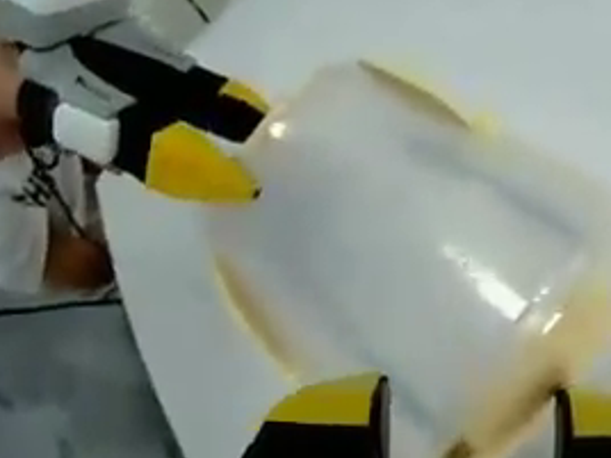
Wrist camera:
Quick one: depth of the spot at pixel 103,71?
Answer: 9.6 inches.
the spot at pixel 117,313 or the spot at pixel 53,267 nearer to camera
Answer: The spot at pixel 117,313.
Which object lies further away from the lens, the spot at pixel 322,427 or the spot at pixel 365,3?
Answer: The spot at pixel 365,3.
